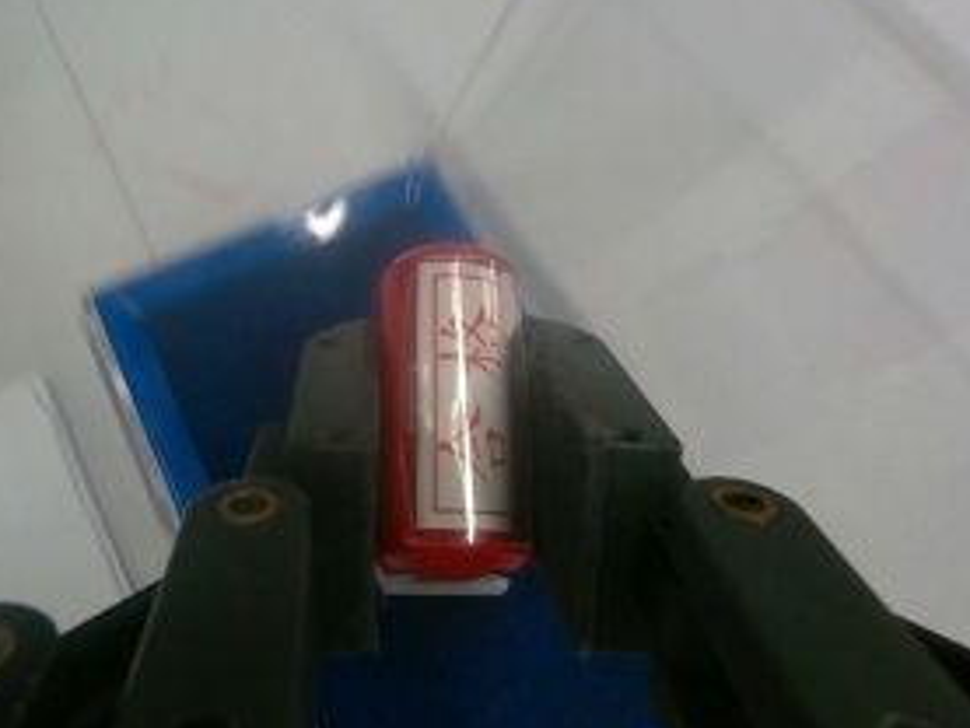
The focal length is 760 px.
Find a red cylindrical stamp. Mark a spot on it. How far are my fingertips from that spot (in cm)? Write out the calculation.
Where the fingertips would meet: pixel (440, 386), depth: about 11.2 cm
Red cylindrical stamp: pixel (449, 351), depth: about 9.2 cm
Forward = object depth - fingertip depth = 9.2 - 11.2 = -2.0 cm
Right of the fingertips: about 0.0 cm
Down from the fingertips: about -0.5 cm
Straight-line distance = sqrt(forward^2 + right^2 + down^2) = sqrt((-2.0)^2 + 0.0^2 + (-0.5)^2) = 2.1 cm
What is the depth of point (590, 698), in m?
0.134
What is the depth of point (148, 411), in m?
0.154
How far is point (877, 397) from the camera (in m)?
0.178
